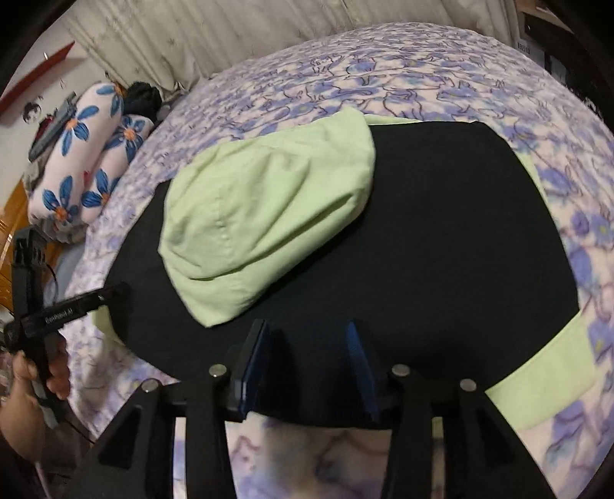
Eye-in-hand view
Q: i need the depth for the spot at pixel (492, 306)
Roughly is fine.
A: 11 centimetres.
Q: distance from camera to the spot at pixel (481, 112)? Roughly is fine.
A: 21 centimetres.
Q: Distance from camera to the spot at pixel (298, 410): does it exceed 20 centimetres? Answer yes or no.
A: No.
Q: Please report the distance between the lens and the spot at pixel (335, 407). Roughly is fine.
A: 12 centimetres.
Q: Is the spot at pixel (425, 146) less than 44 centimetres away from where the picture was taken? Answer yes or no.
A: Yes.
